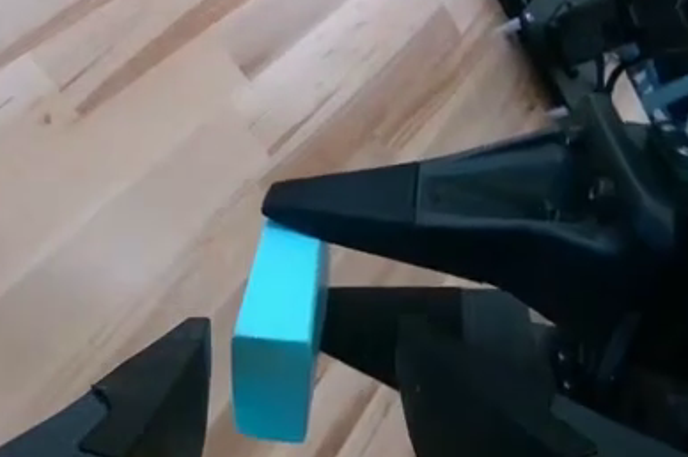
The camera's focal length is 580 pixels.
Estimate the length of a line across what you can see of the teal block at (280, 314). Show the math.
Physical span: about 4.6 cm
Endpoints: (261, 438), (293, 233)
Span in the image = sqrt((293 - 261)^2 + (438 - 233)^2) = 207 px
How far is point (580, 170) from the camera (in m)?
0.131
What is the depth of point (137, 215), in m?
0.325
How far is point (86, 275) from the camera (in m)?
0.304
